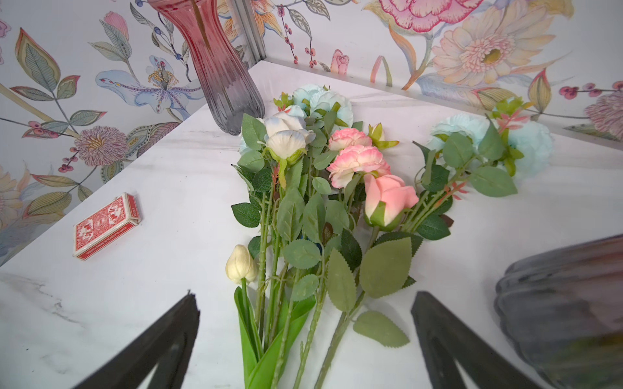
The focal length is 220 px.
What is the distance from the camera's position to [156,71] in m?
0.487

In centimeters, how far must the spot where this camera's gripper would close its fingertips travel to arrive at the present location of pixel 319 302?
14.4

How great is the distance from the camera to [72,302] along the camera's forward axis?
0.307m

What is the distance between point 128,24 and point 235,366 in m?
0.573

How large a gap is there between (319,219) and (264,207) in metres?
0.085

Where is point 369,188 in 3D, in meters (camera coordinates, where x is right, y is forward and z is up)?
(0.077, 0.259, -0.002)

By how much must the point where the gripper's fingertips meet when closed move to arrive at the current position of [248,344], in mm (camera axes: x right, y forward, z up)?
(-53, 110, -89)

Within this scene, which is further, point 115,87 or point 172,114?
point 172,114

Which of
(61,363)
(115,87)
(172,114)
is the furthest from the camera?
(172,114)

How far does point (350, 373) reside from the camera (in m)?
0.208

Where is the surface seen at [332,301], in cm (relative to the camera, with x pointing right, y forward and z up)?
(2.9, 22.4, -11.1)

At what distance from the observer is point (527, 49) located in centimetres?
29.5

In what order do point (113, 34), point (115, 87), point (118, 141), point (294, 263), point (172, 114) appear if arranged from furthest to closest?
point (172, 114) → point (118, 141) → point (115, 87) → point (113, 34) → point (294, 263)

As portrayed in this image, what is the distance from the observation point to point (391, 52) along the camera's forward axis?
16.11 inches

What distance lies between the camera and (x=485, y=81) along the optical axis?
34.7cm

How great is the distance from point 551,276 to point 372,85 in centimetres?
40.7

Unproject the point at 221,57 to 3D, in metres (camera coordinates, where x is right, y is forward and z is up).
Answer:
(-0.126, 0.332, 0.183)

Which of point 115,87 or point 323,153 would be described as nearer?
point 323,153

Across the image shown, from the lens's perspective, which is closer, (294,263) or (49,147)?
(294,263)

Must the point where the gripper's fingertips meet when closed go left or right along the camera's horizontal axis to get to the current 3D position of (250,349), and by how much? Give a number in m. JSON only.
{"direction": "left", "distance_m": 0.051}

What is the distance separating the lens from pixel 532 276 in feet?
0.581

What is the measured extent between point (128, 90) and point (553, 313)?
0.697 meters

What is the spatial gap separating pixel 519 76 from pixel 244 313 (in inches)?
18.75

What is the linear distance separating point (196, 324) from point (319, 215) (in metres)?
0.171

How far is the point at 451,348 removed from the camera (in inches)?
2.77

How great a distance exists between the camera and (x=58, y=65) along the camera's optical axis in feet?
1.255

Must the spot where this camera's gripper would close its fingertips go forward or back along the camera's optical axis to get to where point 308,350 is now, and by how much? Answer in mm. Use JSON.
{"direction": "forward", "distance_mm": 115}
